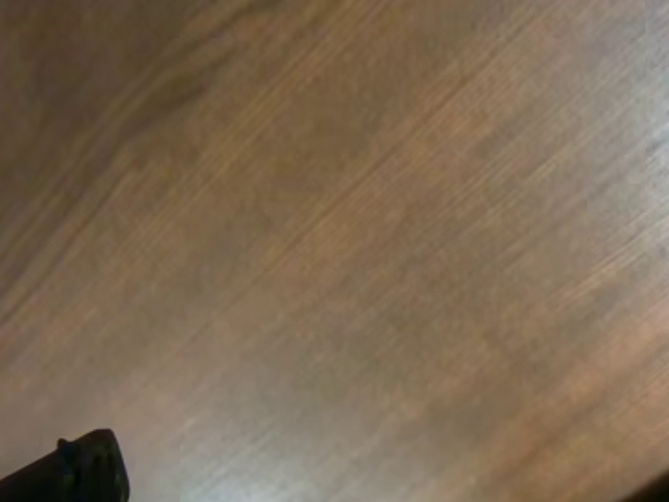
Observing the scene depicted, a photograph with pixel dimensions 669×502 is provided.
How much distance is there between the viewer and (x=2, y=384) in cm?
33.4

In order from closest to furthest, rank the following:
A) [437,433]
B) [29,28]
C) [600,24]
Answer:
[600,24]
[29,28]
[437,433]

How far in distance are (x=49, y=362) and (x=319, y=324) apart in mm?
144

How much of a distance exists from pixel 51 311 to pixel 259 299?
4.15 inches

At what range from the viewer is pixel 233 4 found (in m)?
0.240

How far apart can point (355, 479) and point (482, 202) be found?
176mm

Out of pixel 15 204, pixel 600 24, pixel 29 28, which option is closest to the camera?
pixel 600 24

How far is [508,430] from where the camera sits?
1.007 feet

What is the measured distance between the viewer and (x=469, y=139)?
0.813 ft

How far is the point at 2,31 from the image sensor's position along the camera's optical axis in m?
0.258

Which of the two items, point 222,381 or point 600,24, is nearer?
point 600,24

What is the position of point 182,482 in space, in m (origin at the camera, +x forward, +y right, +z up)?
(0.349, -0.085, -0.132)

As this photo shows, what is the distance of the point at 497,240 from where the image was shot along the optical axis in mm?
265

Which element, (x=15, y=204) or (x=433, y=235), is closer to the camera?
(x=433, y=235)

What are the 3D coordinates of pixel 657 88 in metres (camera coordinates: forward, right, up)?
(0.228, 0.133, 0.067)

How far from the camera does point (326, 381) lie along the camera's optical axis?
0.308 m

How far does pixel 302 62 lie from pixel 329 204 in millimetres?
62

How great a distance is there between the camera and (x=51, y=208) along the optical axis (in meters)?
0.288

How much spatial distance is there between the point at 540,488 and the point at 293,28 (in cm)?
27.2

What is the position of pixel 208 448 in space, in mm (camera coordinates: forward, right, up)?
(336, -68, -109)

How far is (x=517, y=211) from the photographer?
258 millimetres

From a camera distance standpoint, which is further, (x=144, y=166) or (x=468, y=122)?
(x=144, y=166)

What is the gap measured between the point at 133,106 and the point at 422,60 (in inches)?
4.90
